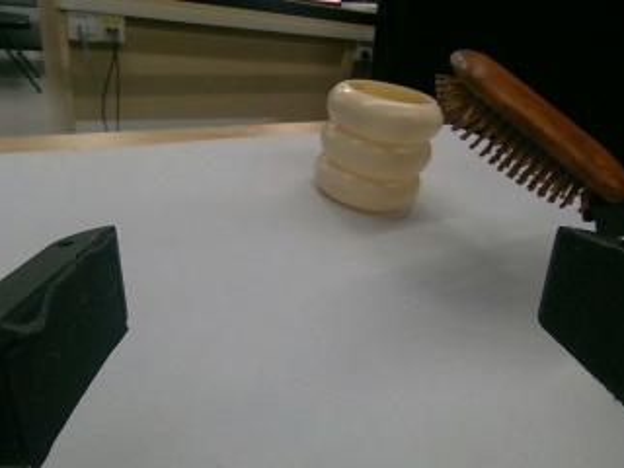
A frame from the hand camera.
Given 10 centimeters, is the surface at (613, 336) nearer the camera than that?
yes
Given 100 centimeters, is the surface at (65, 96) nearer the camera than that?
no
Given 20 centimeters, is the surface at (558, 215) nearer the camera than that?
no
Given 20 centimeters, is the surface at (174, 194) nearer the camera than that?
no
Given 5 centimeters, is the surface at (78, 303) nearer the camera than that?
no
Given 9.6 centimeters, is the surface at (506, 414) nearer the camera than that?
no
